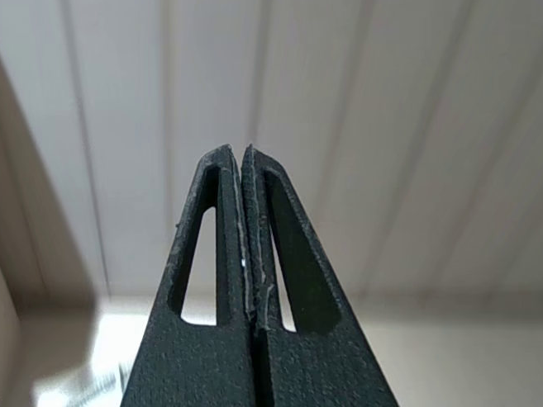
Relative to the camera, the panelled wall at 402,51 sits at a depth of 20.0 in.
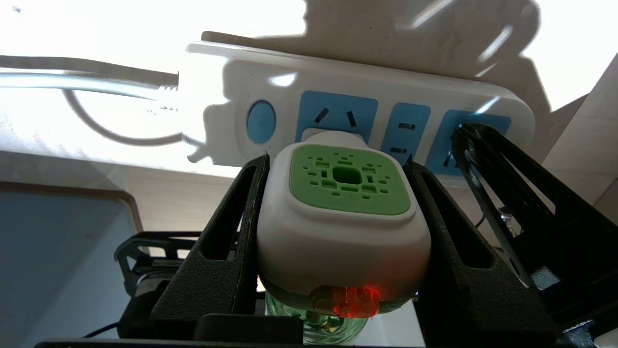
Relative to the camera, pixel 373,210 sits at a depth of 3.1 in.
